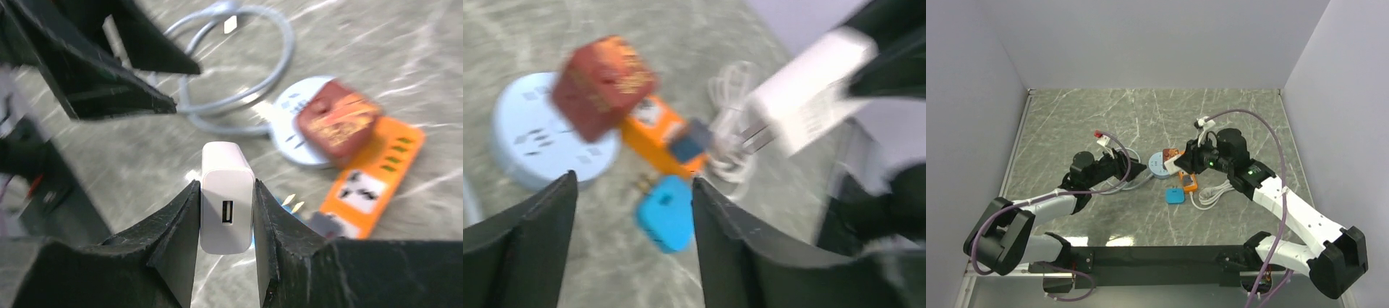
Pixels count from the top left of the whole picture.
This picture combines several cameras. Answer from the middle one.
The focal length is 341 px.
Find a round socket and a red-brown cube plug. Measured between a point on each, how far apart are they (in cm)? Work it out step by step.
Round socket: pixel (527, 140), depth ≈ 25.2 cm
Red-brown cube plug: pixel (601, 87), depth ≈ 23.5 cm
Offset across the image ≈ 6.8 cm
Depth offset = 25.2 - 23.5 = 1.7 cm
Total distance = √(offset across the image² + depth offset²) = √(6.8² + 1.7²) = 7.0 cm
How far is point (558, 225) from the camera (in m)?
0.12
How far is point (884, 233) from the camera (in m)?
0.44
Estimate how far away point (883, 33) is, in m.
0.19
